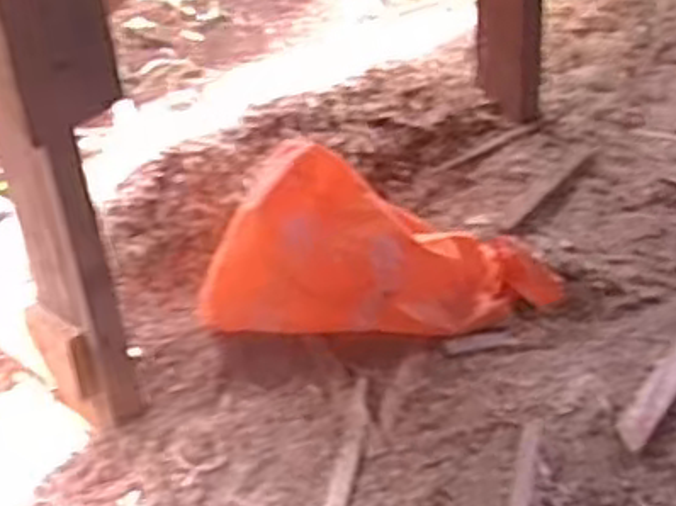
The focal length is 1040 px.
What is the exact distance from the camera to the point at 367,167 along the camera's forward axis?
157.7 centimetres

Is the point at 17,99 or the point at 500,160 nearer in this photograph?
the point at 17,99

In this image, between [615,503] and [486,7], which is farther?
[486,7]

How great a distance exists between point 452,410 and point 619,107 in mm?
812

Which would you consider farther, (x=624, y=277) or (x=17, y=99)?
(x=624, y=277)

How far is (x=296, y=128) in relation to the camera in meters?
1.600

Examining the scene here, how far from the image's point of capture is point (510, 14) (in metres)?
1.635

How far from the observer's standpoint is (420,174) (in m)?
1.642

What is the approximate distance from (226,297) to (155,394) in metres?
0.144

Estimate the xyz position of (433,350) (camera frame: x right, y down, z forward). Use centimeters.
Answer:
(12.1, 12.2, 132.4)

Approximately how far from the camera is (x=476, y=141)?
1.701 m

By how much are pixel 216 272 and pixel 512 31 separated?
2.184 ft

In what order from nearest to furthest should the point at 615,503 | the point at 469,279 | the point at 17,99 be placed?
the point at 17,99
the point at 615,503
the point at 469,279

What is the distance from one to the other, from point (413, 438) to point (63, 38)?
584 mm

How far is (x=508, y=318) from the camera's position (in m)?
1.379

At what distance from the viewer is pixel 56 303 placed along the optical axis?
117.5 centimetres

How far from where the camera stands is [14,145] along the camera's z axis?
41.86 inches

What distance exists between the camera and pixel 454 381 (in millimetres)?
1274

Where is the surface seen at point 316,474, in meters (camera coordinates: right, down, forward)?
(-0.023, 0.242, 1.171)

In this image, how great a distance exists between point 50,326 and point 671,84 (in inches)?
47.26

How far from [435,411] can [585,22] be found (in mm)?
1036

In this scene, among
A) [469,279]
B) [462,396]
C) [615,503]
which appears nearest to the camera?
[615,503]

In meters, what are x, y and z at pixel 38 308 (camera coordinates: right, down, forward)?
(-0.347, 0.062, 1.223)
